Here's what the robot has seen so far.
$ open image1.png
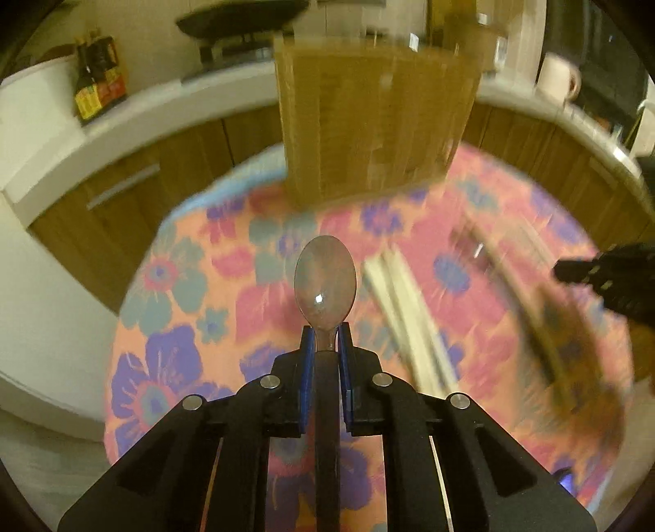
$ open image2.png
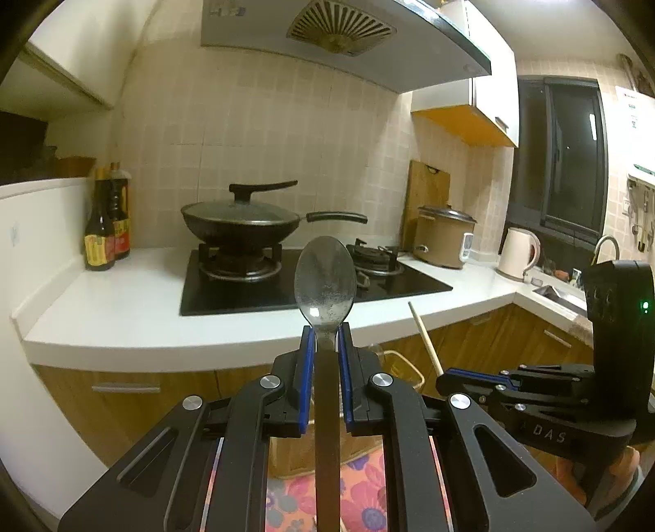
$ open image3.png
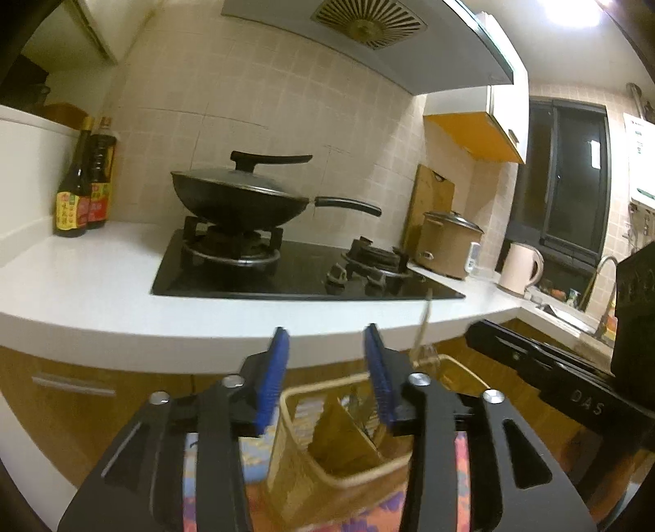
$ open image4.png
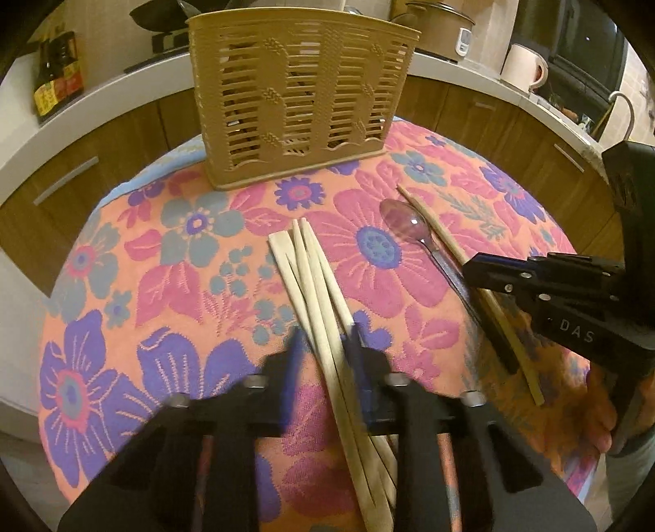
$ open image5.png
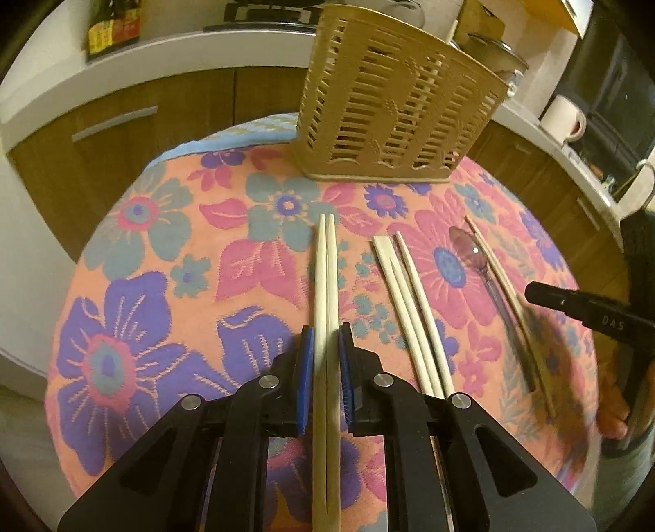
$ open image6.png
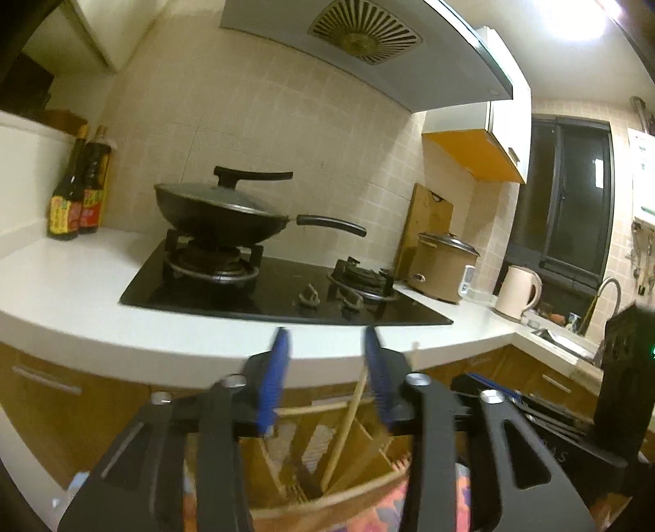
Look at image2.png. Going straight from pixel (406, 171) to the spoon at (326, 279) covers 45 in.
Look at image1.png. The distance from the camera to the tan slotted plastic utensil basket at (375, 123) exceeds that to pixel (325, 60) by 2 in.
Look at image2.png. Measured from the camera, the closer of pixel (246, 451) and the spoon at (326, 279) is pixel (246, 451).
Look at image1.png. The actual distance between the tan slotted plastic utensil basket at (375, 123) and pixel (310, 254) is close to 5 in.
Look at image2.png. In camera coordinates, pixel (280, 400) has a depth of 3 in.
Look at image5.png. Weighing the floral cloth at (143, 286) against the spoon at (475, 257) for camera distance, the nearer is the floral cloth.
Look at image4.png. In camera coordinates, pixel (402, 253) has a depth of 7 in.
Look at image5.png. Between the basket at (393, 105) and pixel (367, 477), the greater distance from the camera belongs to the basket at (393, 105).
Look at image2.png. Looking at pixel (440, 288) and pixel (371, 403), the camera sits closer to pixel (371, 403).
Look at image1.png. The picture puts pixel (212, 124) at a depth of 11 in.
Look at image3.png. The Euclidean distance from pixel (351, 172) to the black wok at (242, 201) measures 24 in.
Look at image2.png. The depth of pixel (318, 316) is 5 in.
